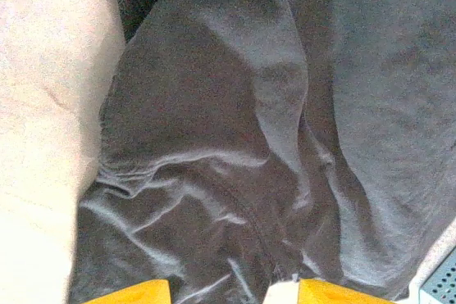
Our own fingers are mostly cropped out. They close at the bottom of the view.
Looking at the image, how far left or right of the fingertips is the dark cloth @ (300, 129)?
5.5 cm to the right
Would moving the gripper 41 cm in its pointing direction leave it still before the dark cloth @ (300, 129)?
nope
